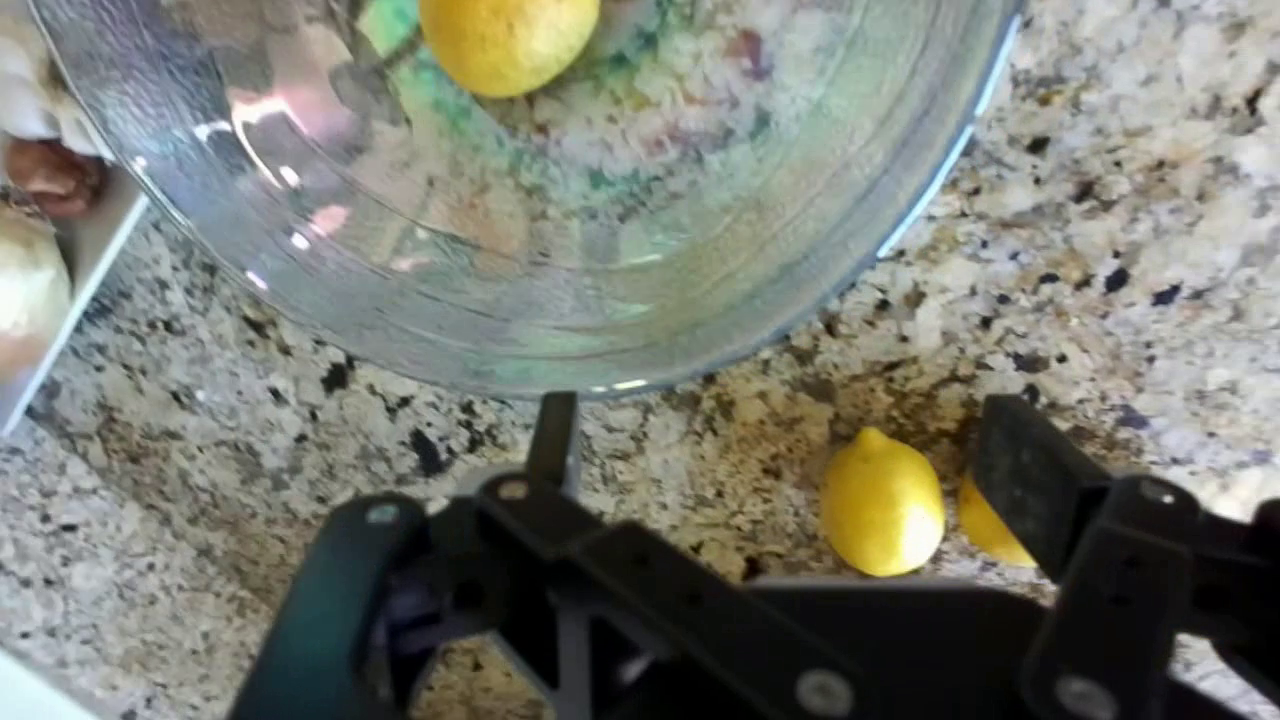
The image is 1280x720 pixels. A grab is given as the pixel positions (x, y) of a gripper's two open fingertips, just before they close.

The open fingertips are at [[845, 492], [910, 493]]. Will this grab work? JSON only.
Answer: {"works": false, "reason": "too_narrow"}

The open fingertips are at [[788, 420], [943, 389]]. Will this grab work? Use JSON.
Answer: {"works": false, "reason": "misses"}

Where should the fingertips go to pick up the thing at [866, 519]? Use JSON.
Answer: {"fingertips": [[795, 495], [962, 476]]}

